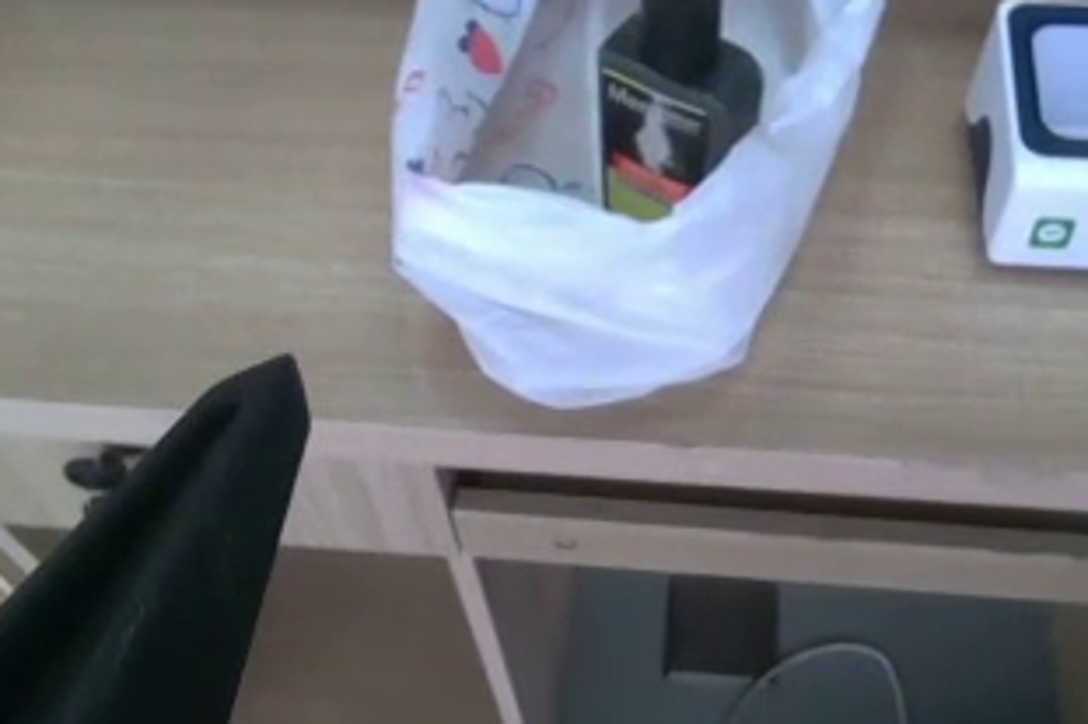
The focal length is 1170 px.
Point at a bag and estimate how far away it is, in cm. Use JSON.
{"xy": [606, 306], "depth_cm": 44.6}
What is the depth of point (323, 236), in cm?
54.0
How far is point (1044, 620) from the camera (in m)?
1.206
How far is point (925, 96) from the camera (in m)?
0.597
